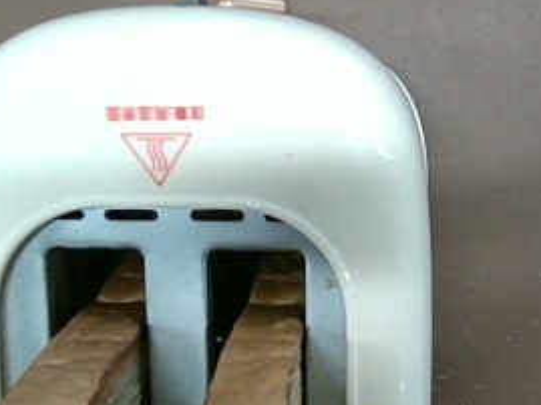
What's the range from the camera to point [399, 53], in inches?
The camera is 13.5 inches from point [399, 53].

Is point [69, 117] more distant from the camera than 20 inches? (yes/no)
no

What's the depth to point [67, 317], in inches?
8.8 inches or so.

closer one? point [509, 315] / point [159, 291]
Point [159, 291] is closer.

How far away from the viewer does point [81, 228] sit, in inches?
About 8.2 inches from the camera.

